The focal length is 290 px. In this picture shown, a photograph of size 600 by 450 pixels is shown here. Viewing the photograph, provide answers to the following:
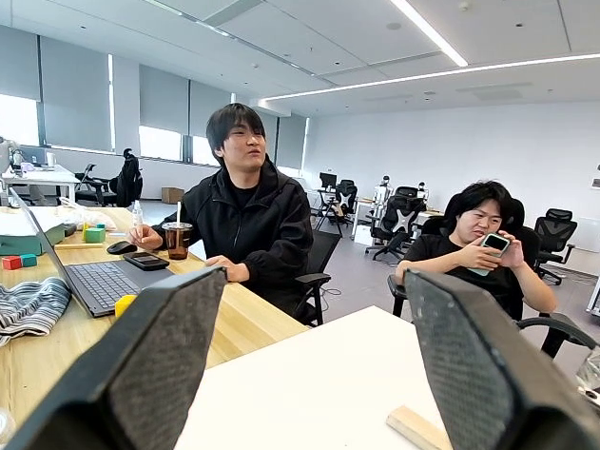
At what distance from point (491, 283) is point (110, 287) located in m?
1.159

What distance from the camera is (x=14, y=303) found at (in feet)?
1.821

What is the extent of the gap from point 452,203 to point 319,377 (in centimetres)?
87.2

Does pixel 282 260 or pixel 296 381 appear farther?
pixel 282 260

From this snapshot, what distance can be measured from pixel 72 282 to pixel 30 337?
172 mm

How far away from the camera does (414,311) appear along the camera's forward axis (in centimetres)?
8.7

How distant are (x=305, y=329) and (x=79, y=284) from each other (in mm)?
556

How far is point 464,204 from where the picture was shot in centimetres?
102.5

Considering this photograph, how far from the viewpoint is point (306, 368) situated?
48.9 cm

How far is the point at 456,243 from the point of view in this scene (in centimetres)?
104.0

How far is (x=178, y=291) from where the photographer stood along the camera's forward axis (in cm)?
6.8

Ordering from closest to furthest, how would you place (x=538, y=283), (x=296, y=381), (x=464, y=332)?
(x=464, y=332) < (x=296, y=381) < (x=538, y=283)

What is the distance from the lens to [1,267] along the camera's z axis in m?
0.761

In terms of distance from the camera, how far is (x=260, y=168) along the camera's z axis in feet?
3.320

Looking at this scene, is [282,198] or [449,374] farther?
[282,198]

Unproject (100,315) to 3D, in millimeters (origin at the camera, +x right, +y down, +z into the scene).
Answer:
(-419, 190, 604)

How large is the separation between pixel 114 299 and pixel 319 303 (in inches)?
28.23

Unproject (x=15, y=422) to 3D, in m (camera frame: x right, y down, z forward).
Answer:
(-0.365, 0.253, 0.349)

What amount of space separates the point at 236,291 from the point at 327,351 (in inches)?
13.42

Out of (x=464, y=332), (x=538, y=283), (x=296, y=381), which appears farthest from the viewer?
(x=538, y=283)

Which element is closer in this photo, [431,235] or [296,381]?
[296,381]

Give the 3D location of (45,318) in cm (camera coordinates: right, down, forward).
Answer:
(-49.0, 18.0, 55.3)

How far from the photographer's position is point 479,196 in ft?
3.263
